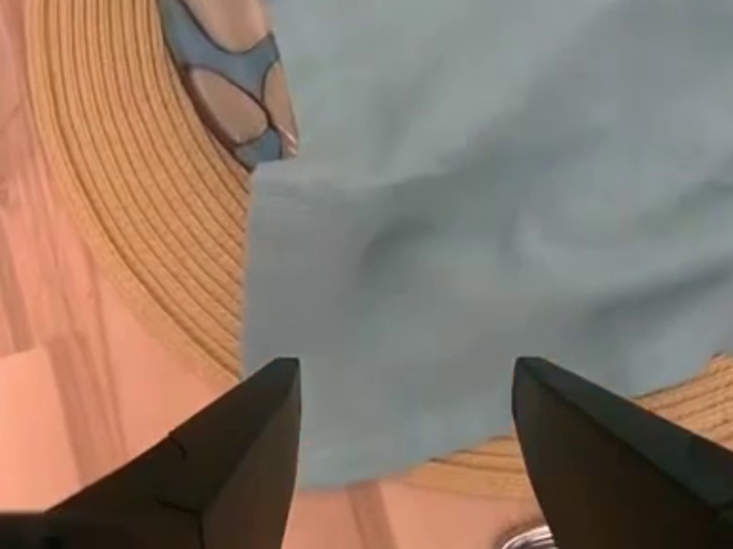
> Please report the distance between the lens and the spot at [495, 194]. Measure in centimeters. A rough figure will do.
21
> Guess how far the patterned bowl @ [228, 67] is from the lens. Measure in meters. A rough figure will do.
0.22
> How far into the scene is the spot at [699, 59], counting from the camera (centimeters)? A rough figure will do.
20
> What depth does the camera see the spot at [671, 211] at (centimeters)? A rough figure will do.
21
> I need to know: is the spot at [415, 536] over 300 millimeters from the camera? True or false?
False
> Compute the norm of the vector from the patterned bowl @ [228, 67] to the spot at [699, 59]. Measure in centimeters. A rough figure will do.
16
